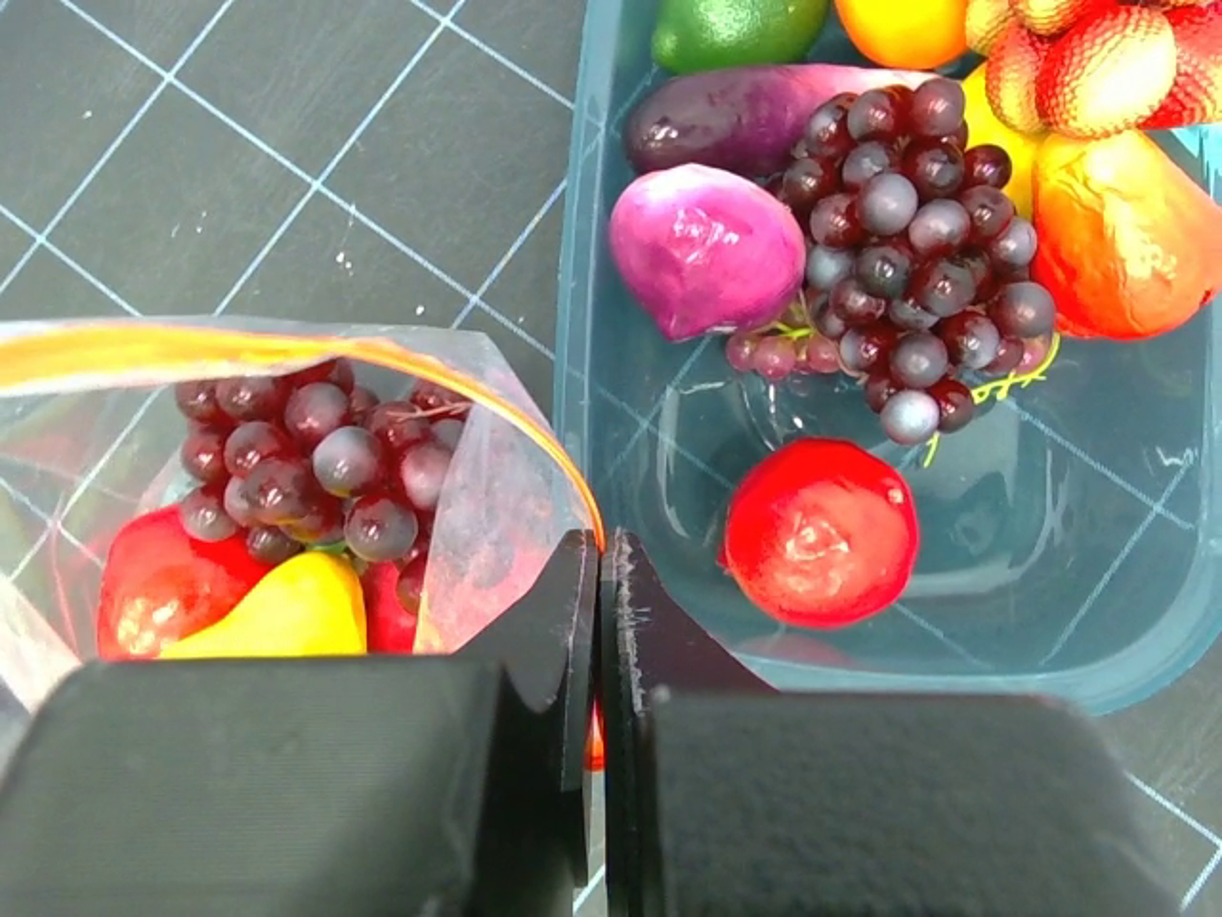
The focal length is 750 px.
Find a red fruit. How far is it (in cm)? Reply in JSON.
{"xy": [821, 543], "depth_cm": 27.6}
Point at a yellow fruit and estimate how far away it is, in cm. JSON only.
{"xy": [986, 128], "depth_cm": 28.3}
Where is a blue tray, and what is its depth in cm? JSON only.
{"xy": [1066, 581], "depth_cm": 34.0}
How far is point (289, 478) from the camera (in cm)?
22.7
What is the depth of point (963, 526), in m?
0.345
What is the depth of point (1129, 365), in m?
0.342
